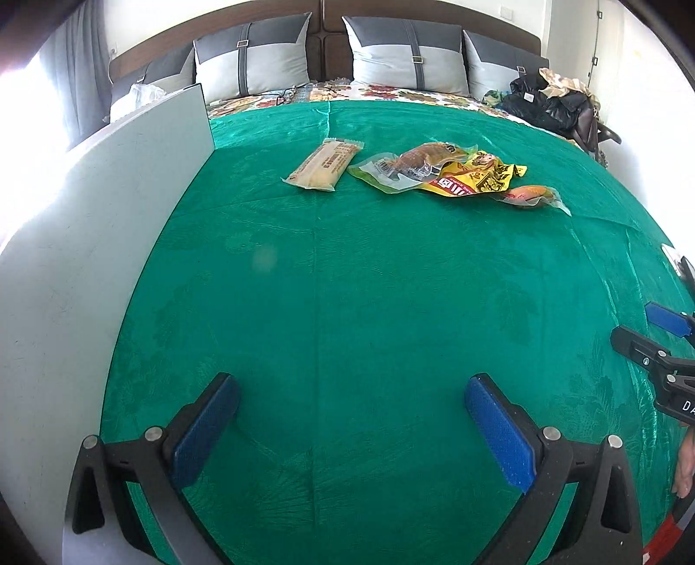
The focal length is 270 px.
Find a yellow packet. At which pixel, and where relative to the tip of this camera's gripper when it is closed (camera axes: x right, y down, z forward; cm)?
(474,178), offset (10.6, -13.7, 6.5)

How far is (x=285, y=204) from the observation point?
192 mm

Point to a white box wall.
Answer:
(109, 217)

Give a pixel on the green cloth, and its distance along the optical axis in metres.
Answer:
(348,304), 0.138 metres

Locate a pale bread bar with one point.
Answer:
(324, 164)

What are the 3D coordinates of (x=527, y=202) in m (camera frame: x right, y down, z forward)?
(0.155, -0.084, 0.186)

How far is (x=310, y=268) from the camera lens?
153 millimetres

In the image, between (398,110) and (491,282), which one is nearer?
(491,282)

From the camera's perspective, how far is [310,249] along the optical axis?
0.531 feet

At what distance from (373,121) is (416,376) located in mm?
358

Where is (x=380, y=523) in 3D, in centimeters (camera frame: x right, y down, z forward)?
(1.2, 8.8, 7.7)

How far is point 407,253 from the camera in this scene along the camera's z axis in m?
0.160

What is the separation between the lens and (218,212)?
191 mm

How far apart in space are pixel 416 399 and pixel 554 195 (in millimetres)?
239

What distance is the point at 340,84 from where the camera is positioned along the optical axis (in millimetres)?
887

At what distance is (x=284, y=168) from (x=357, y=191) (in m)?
0.085

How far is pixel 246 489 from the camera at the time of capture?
0.083 m

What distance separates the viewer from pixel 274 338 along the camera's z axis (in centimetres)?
12.6

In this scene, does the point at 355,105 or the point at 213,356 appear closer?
the point at 213,356

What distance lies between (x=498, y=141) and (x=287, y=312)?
0.401 metres

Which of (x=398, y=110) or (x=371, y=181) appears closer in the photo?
(x=371, y=181)

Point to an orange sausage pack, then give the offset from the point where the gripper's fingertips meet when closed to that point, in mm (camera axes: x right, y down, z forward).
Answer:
[532, 196], offset (162, -125, 54)
